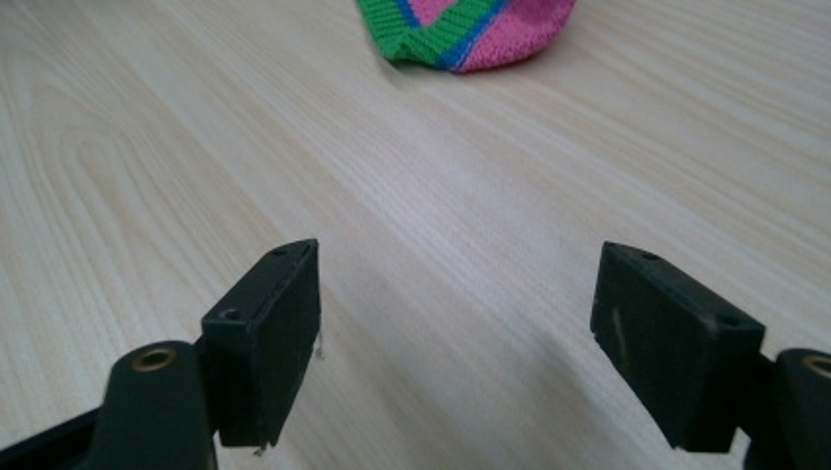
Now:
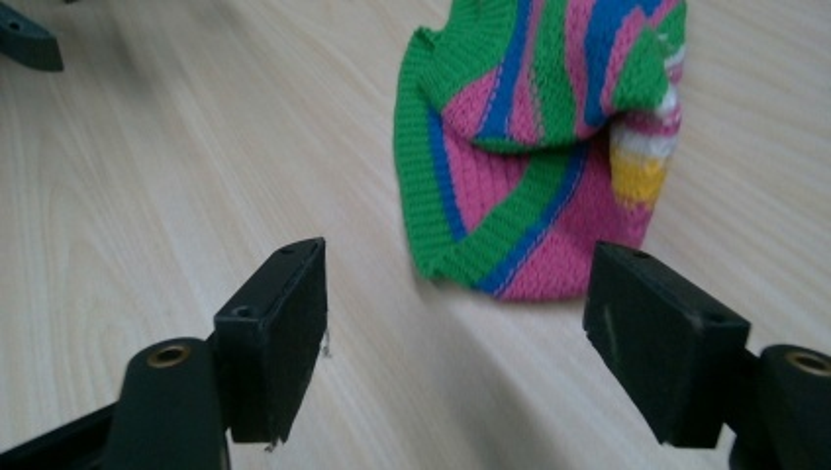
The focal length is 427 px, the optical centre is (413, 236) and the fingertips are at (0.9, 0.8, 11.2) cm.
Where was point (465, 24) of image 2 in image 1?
out of view
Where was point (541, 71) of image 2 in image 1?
out of view
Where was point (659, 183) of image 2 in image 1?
out of view
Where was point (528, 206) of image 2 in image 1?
[479, 4]
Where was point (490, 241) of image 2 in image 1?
[448, 29]
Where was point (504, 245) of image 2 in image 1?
[461, 30]
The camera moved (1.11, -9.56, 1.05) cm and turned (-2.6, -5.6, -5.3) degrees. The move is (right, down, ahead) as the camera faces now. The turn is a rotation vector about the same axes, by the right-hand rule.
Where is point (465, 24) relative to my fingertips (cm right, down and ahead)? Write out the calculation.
In image 1: out of view, so can't triangulate
Depth: about 22.0 cm
Right of the camera = (x - centre x) * depth / focal length = (465 - 413) * 22.0 / 427 = 2.7 cm
Down from the camera = (y - centre y) * depth / focal length = (24 - 236) * 22.0 / 427 = -10.9 cm
From the fingertips = (right, down, depth) - fingertips = (2.7, -10.9, 22.0) - (0.9, 0.8, 11.2) = (1.8, -11.7, 10.8) cm
Would closing now pinch that exact spot? no
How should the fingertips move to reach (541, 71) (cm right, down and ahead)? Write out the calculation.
In image 1: out of view, so can't triangulate
Depth: about 16.6 cm
Right of the camera = (x - centre x) * depth / focal length = (541 - 413) * 16.6 / 427 = 5.0 cm
Down from the camera = (y - centre y) * depth / focal length = (71 - 236) * 16.6 / 427 = -6.4 cm
From the fingertips = (right, down, depth) - fingertips = (5.0, -6.4, 16.6) - (0.9, 0.8, 11.2) = (4.1, -7.2, 5.4) cm
Would closing now pinch that exact spot? no
